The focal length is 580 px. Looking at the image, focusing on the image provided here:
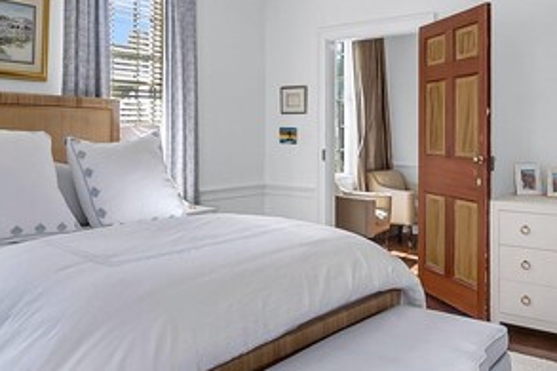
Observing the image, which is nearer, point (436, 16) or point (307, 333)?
point (307, 333)

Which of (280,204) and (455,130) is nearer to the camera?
(455,130)

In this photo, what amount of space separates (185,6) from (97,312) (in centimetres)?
335

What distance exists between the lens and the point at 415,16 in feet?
14.7

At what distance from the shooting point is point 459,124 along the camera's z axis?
4059mm

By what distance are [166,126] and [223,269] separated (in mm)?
2690

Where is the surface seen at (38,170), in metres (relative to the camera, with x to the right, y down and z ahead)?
(-1.15, -0.08, 2.76)

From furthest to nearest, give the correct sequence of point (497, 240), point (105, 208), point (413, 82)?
point (413, 82), point (497, 240), point (105, 208)

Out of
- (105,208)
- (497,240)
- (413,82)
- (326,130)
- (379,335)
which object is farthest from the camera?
(413,82)

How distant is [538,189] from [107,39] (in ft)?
10.2

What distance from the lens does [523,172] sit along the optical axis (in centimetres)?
398

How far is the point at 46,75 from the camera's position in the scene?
3.70 metres

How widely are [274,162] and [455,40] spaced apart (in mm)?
2048

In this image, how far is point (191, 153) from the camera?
460cm

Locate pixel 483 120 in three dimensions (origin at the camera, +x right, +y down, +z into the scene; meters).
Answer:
(1.29, -0.42, 3.70)

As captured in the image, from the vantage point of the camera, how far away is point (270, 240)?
2483 mm

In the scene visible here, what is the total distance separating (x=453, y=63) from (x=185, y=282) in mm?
2908

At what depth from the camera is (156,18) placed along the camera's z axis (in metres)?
4.46

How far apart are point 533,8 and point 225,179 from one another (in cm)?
275

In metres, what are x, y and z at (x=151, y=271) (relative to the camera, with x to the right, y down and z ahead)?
(-0.43, 0.28, 1.97)

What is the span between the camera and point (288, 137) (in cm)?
531

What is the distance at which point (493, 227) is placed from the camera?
3840mm
